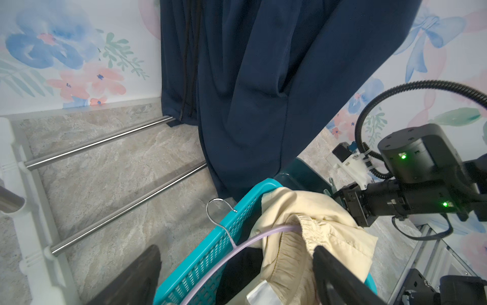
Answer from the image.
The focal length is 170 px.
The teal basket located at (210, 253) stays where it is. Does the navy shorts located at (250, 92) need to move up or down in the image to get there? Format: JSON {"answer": "down"}
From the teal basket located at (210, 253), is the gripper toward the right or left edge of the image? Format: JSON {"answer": "right"}
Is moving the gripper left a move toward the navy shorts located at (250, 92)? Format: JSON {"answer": false}
